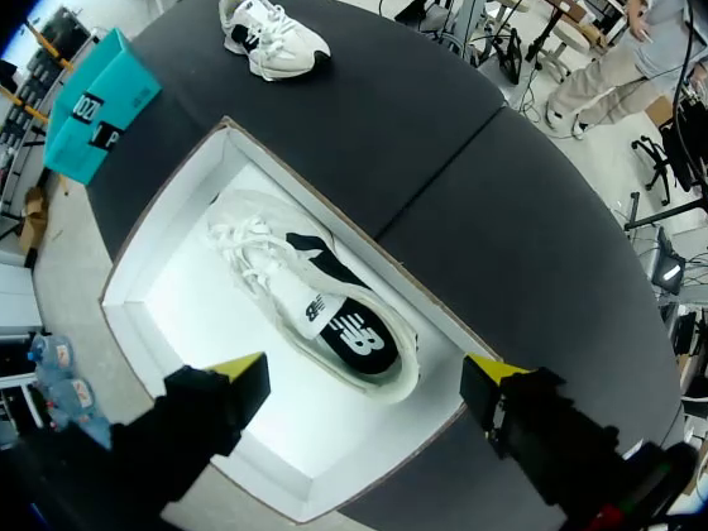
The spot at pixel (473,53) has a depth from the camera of eighty-five centimetres.
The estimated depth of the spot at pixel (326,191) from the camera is thirty-three centimetres.
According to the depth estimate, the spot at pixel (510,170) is thirty-two centimetres from the camera.
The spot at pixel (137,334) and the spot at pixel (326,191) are thirty-two centimetres apart.
